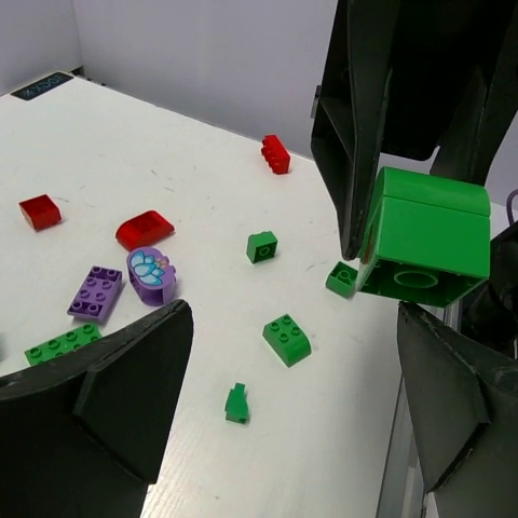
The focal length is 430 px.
how far is the purple plate @ (95, 294) from the brick @ (424, 232) in real life
Tell me briefly.
40.3 cm or so.
Range to the brick? Tell me briefly.
Somewhere near 11.8 cm.
Can u tell how long the purple plate is
Tell me briefly.
6.2 cm, roughly.
Estimate the distance from the camera to the purple plate. Tell me briefly.
About 43.2 cm from the camera.
To grasp the purple plate, what opening width is needed? Tell me briefly.
Around 3.6 cm, I'd say.
